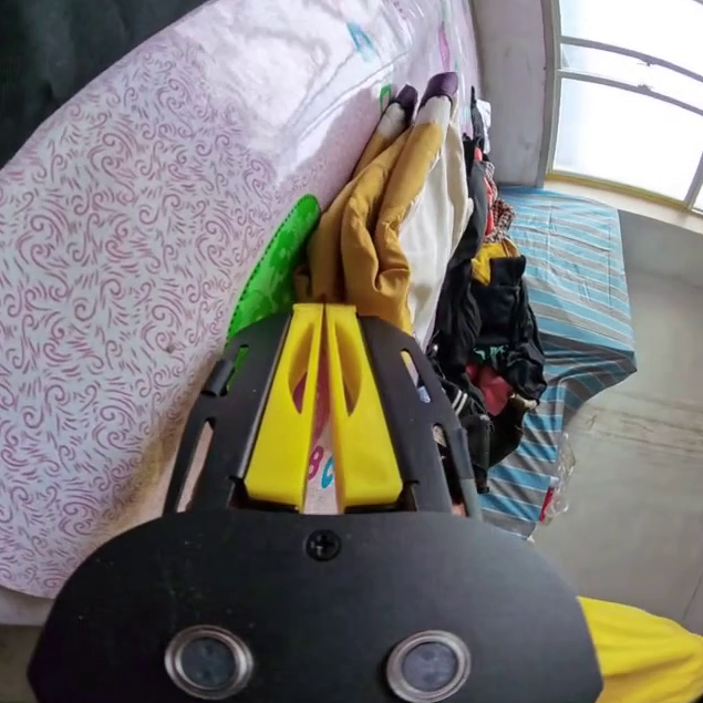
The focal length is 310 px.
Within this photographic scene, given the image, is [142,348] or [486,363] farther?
[486,363]

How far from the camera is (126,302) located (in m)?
0.127

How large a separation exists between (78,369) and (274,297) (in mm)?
152

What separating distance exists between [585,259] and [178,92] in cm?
340.6

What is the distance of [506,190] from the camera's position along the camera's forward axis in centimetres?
305.7

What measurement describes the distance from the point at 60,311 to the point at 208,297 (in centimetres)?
8.5

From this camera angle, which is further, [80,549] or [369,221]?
[369,221]

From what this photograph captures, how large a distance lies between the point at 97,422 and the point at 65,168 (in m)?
0.125

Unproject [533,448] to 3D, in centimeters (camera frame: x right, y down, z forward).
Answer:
(131.4, 72.2, 202.1)

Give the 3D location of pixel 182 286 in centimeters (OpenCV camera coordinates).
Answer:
(-9.2, -3.4, 15.1)

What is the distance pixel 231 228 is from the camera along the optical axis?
0.567 feet

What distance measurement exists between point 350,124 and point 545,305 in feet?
8.404

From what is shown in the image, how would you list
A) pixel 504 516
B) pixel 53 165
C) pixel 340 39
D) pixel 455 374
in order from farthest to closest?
1. pixel 504 516
2. pixel 455 374
3. pixel 340 39
4. pixel 53 165

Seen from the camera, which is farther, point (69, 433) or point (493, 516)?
point (493, 516)

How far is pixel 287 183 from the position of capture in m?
0.209

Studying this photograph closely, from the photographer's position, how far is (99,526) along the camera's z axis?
12.1 centimetres

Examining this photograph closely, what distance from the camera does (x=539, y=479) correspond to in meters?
1.930

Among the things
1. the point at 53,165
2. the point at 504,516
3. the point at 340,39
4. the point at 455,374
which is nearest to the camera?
the point at 53,165

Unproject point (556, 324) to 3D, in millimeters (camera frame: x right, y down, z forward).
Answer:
(1632, -164, 2197)

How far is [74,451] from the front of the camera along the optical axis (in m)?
0.110

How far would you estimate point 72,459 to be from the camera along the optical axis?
109mm

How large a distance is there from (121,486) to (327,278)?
20.7cm

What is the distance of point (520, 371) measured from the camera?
1.541 m
